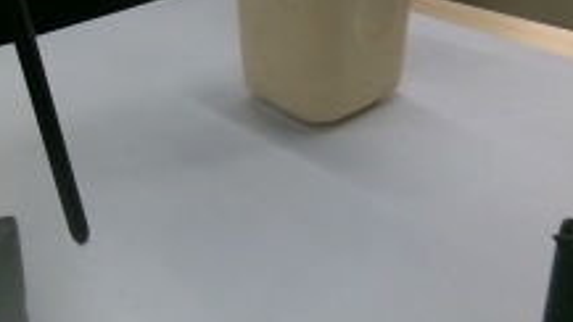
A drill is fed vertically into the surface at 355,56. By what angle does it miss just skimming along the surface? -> 2 deg
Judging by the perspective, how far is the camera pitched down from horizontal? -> 33 deg
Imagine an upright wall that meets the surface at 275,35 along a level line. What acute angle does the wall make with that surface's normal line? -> 89 deg
